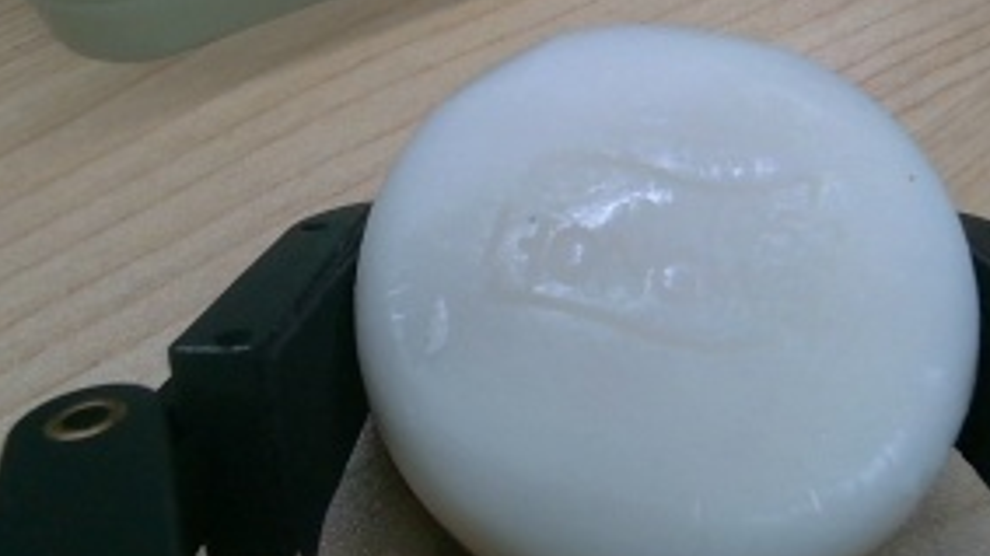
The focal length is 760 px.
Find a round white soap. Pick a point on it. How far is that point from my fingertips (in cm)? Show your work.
Where the fingertips would meet: pixel (635, 260), depth ≈ 11.4 cm
Round white soap: pixel (666, 302), depth ≈ 7.1 cm
Ahead = object depth - fingertip depth = 7.1 - 11.4 = -4.3 cm
Right of the fingertips ≈ -0.1 cm
Down from the fingertips ≈ 0.1 cm
Total distance = sqrt(ahead^2 + right^2 + down^2) = sqrt((-4.3)^2 + (-0.1)^2 + 0.1^2) = 4.3 cm
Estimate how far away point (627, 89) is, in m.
0.081
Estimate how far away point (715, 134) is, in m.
0.077
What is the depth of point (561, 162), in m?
0.077
